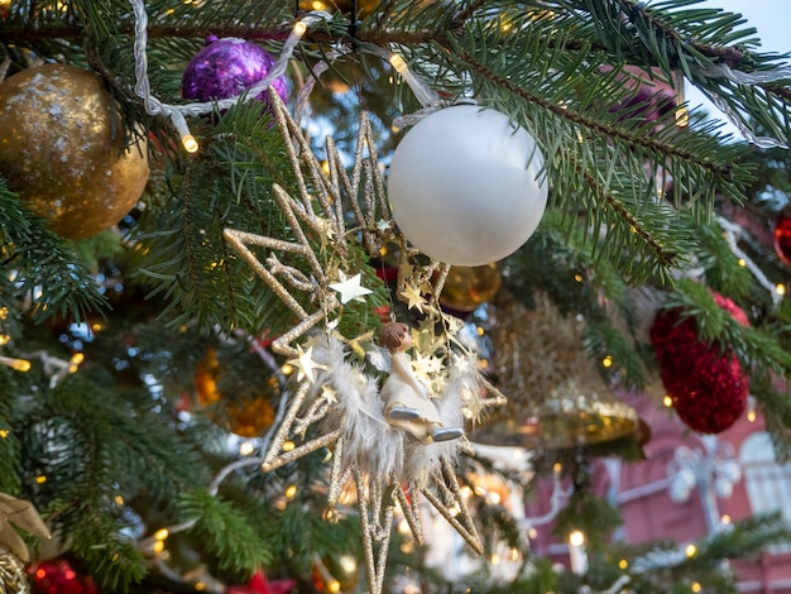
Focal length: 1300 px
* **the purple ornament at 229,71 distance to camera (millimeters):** 704
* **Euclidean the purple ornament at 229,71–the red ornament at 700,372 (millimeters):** 457
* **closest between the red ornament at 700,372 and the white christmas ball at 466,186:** white christmas ball
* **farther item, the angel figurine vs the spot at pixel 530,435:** spot at pixel 530,435
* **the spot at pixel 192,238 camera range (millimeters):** 707
